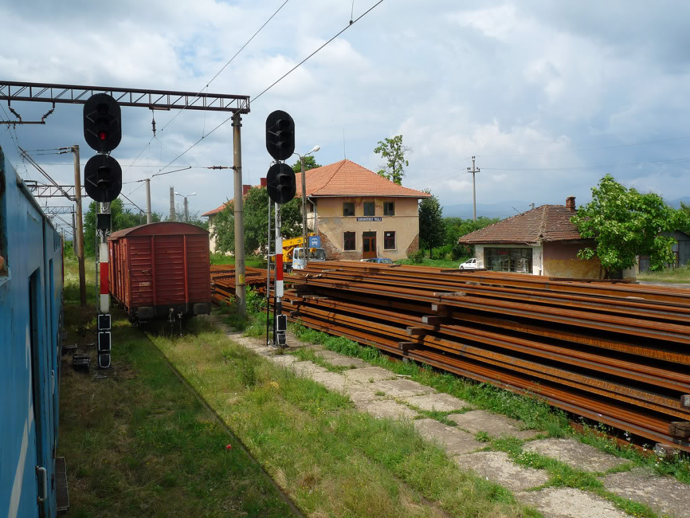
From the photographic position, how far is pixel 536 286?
914 centimetres

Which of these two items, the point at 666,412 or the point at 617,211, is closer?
the point at 666,412

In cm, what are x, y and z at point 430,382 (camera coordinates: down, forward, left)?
(202, 930, -139)

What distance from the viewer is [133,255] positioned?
14219 millimetres

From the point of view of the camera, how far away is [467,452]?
250 inches

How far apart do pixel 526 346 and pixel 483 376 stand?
0.94 m

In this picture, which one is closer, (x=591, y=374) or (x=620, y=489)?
(x=620, y=489)

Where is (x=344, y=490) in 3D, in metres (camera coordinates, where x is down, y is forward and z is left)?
(2.15, 5.28, 0.00)

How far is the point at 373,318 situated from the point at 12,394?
11.0m

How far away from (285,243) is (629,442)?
109 ft

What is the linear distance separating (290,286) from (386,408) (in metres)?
9.48

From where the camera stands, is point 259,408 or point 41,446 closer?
point 41,446

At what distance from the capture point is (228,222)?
4294 cm

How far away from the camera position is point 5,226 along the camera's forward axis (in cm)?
169

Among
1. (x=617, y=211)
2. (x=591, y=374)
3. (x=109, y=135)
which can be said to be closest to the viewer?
(x=591, y=374)

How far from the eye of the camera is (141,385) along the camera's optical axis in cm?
972

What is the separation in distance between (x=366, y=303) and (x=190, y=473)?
24.9 feet

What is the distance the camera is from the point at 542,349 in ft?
25.1

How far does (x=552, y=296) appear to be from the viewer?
806 centimetres

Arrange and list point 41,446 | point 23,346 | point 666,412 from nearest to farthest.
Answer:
point 23,346 → point 41,446 → point 666,412

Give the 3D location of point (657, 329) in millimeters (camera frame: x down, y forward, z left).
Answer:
(768, 6203, -3412)

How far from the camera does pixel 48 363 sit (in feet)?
14.2

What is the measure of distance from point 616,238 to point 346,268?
1923cm
